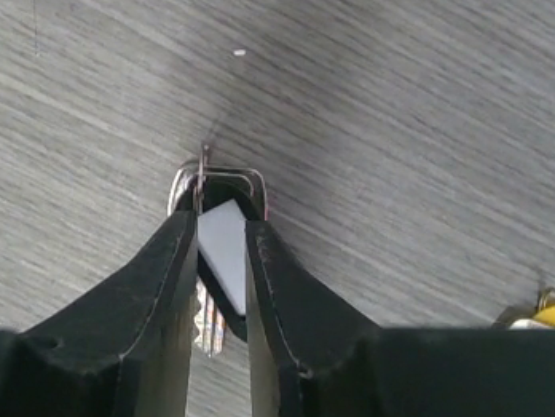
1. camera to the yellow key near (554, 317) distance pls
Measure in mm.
169 mm
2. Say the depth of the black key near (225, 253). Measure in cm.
16.1 cm
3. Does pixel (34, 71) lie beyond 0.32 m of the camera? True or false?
False
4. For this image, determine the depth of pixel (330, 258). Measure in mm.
164 mm
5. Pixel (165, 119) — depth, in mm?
153 mm
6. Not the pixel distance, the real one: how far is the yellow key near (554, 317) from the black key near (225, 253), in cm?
8.6 cm
